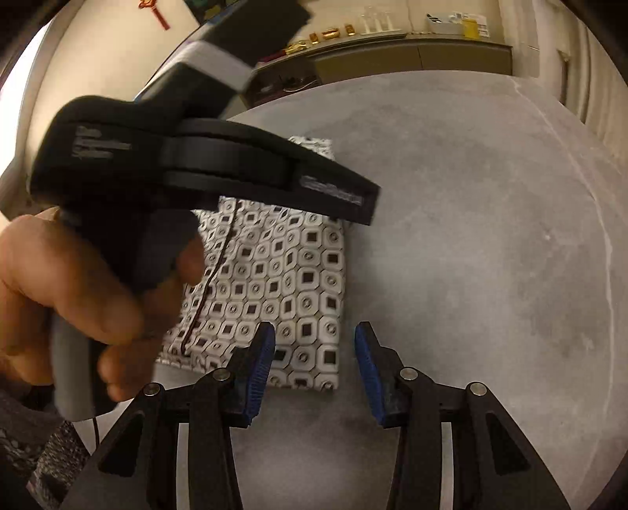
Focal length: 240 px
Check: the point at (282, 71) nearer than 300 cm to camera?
yes
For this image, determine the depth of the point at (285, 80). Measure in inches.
approx. 50.8 in
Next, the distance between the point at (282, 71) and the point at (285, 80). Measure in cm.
approx. 7.4 cm
